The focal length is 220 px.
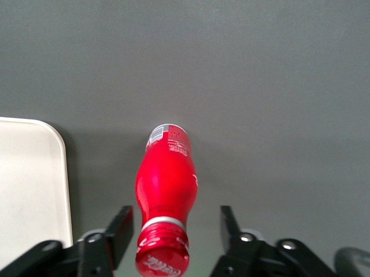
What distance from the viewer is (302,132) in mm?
292

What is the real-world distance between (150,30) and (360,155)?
324 millimetres

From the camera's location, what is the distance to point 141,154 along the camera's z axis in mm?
283

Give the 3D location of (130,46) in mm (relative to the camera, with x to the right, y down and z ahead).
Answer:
(-63, -103, 244)

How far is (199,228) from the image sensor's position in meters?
0.324

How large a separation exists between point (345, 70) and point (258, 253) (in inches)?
10.89

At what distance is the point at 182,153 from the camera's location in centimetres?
19.7

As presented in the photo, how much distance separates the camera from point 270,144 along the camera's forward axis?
293 mm

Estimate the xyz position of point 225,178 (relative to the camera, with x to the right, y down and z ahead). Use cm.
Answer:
(5.2, 5.4, 30.3)

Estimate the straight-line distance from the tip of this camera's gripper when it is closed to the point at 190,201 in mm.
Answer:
15

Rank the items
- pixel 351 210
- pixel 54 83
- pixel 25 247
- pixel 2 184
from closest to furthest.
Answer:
1. pixel 54 83
2. pixel 2 184
3. pixel 25 247
4. pixel 351 210

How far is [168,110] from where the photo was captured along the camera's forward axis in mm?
269

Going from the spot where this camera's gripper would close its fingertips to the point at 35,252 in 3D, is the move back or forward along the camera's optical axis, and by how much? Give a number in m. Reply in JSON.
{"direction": "back", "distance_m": 0.059}

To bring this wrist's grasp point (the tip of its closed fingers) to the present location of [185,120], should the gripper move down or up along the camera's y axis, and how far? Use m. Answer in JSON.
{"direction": "up", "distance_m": 0.076}

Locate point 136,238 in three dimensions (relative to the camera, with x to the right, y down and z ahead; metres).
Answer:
(-0.073, 0.143, 0.316)

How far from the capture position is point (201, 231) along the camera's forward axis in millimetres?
326

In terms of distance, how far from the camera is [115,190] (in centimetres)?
29.5

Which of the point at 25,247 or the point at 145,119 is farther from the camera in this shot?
the point at 25,247

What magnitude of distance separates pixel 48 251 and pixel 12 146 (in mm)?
231

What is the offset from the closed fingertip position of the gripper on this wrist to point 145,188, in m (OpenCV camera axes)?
(-0.019, -0.019, 0.001)

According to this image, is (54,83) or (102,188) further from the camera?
(102,188)

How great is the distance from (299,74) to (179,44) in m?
0.150

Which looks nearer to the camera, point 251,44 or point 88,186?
point 251,44

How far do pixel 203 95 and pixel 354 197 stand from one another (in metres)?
0.277

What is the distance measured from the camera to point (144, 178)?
0.537ft

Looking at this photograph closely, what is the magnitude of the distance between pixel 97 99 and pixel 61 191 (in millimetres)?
133

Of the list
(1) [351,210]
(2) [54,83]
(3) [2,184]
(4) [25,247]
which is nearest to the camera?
(2) [54,83]
